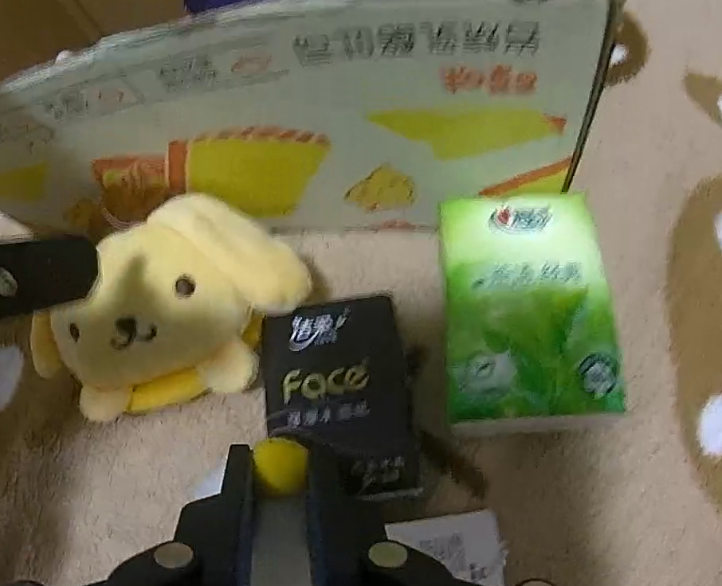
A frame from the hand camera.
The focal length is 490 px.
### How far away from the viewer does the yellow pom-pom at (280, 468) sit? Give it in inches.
4.1 inches

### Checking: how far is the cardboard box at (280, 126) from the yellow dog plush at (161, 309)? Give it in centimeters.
6.7 centimeters

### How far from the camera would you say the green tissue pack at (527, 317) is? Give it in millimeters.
134 millimeters

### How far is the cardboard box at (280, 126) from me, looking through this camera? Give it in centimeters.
13.3 centimeters

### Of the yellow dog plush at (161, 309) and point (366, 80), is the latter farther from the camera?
No

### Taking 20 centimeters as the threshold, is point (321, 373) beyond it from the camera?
No

